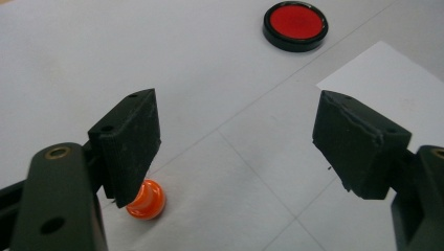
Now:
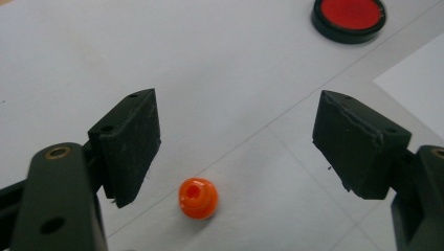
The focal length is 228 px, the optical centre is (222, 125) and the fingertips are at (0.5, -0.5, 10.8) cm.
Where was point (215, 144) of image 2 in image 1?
[166, 148]
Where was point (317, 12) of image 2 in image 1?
[267, 24]
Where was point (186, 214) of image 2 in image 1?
[133, 216]
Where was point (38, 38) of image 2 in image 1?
out of view
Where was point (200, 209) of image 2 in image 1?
[143, 209]
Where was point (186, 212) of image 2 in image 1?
[133, 214]
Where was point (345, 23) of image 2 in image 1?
[291, 33]
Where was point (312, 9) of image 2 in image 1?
[263, 22]
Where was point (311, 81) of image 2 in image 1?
[260, 86]
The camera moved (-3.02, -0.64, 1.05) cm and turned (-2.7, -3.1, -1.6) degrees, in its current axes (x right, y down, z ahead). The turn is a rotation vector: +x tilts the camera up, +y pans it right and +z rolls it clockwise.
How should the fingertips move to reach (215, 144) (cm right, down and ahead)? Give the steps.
Match in image 1: (166, 148)
Lens distortion: small
Without the rotation = (166, 148) rotated by (2.7, 3.1, 1.6) degrees = (179, 136)
Disparity in x = 179 − 215 = -36 px
Pixels from centre = 179 − 222 = -43 px
Depth = (focal length × move right − pixels from centre × move ahead) ÷ disparity = (228 × (-3.02) − (-43) × 1.05) ÷ (-36) = (-688.56 − (-45.15)) ÷ (-36) = -643.41 ÷ (-36) = 17.9 cm
Right of the camera = (x − centre x) × depth ÷ focal length = (215 − 222) × 17.9 ÷ 228 = -0.5 cm
Down from the camera = (y − centre y) × depth ÷ focal length = (144 − 125) × 17.9 ÷ 228 = 1.5 cm
From the fingertips = (right, down, depth) − fingertips = (-0.5, 1.5, 17.9) − (0.5, -0.5, 10.8) = (-1.0, 2.0, 7.1) cm
Between the fingers? no
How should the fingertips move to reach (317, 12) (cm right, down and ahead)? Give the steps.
Match in image 1: (267, 24)
Lens distortion: small
Without the rotation = (267, 24) rotated by (2.7, 3.1, 1.6) degrees = (284, 11)
Disparity in x = 284 − 317 = -33 px
Pixels from centre = 284 − 222 = 62 px
Depth = (focal length × move right − pixels from centre × move ahead) ÷ disparity = (228 × (-3.02) − 62 × 1.05) ÷ (-33) = (-688.56 − 65.1) ÷ (-33) = -753.66 ÷ (-33) = 22.8 cm
Right of the camera ≈ 9.7 cm
Down from the camera ≈ -11.5 cm
From the fingertips = (right, down, depth) − fingertips = (9.7, -11.5, 22.8) − (0.5, -0.5, 10.8) = (9.2, -11.0, 12.0) cm
Between the fingers? no
